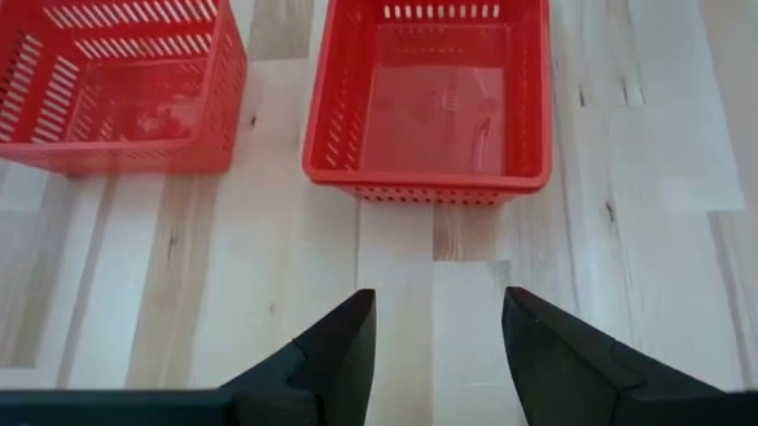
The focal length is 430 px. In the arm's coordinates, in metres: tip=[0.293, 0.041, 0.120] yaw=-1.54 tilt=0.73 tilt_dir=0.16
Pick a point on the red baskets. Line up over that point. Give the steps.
Red baskets: pixel (110, 78)
Spot straight below the gripper: (445, 356)
Gap right in the picture: about -0.233 m
Gap up in the picture: about 0.194 m
Picture right, in the arm's axes = (cos(yaw), sin(yaw)) = (cos(-1.54), sin(-1.54)) = (0.031, -1.000)
Picture up, in the arm's axes = (-sin(yaw), cos(yaw)) = (1.000, 0.031)
Move = gap right * picture right + gap up * picture up = -0.233 * (0.031, -1.000) + 0.194 * (1.000, 0.031) = (0.187, 0.239) m
New position = tip + move = (0.293, 0.041) + (0.187, 0.239) = (0.480, 0.280) m
Length of the move = sqrt(0.187^2 + 0.239^2) = 0.303 m
Lined up already (within 0.02 m)? 0.303 >= 0.02, so no
